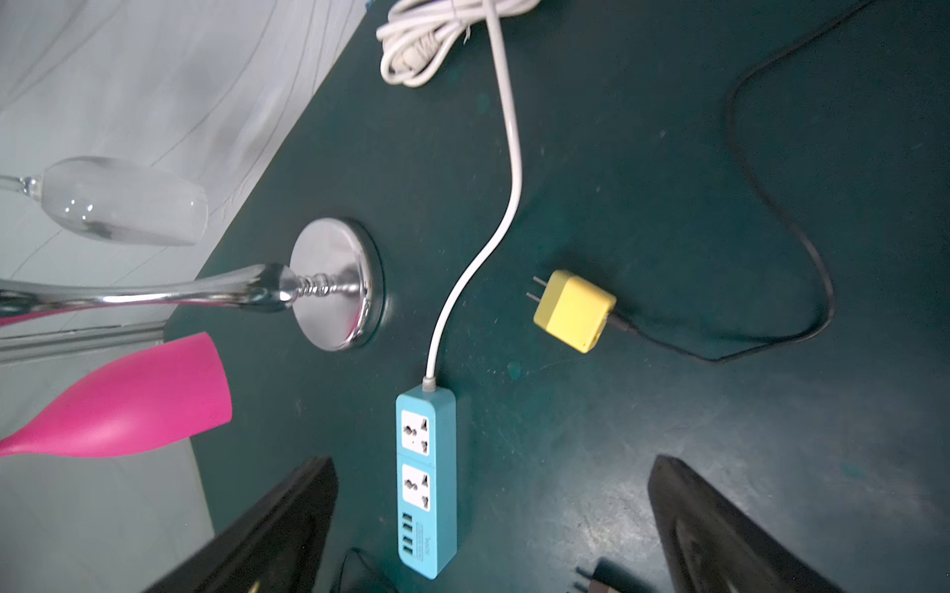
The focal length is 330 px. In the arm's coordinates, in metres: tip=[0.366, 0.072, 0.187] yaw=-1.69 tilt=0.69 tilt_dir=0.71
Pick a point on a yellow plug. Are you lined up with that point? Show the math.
Yellow plug: at (573, 310)
Spot straight below the gripper: (610, 360)
Gap right in the image ≈ -0.019 m
Gap up in the image ≈ 0.036 m
Image right, in the arm's axes = (cos(yaw), sin(yaw)) = (cos(-1.69), sin(-1.69)) = (-0.119, -0.993)
Image up, in the arm's axes = (-sin(yaw), cos(yaw)) = (0.993, -0.119)
Move = gap right × image right + gap up × image up = -0.019 × (-0.119, -0.993) + 0.036 × (0.993, -0.119) = (0.038, 0.015) m
Goal = tip + move = (0.366, 0.072) + (0.038, 0.015) = (0.404, 0.087) m
Length of the move = √(0.038² + 0.015²) = 0.041 m
Lined up (within 0.02 m)? 0.041 ≥ 0.02, so no
